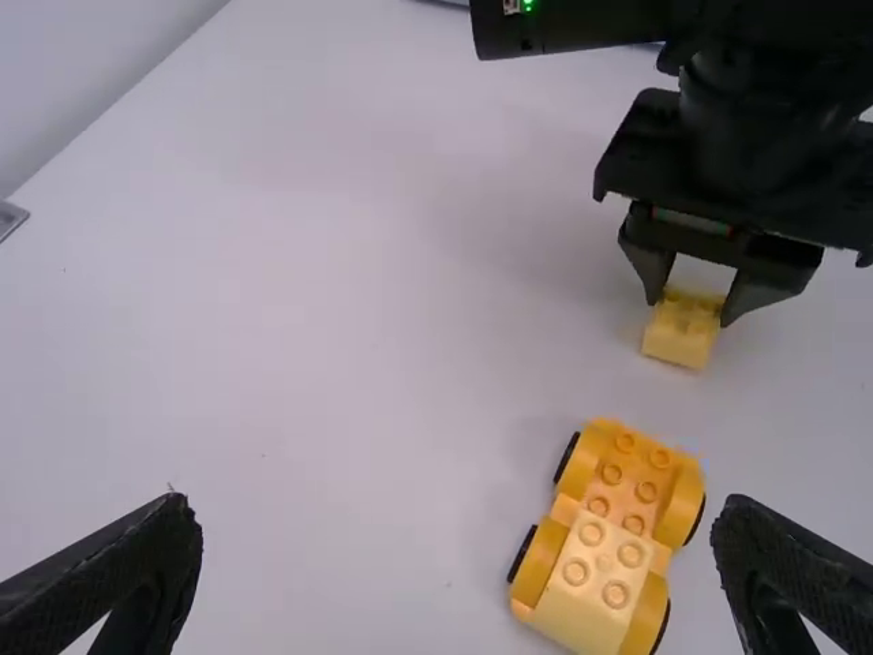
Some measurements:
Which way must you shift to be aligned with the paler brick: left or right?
Going by the photo, right.
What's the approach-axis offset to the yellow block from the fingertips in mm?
Something like 169 mm.
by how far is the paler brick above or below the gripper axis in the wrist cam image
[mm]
Jog 99 mm down.
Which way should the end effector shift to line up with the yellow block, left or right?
Right, I think.
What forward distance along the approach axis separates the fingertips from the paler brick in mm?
67 mm ahead.
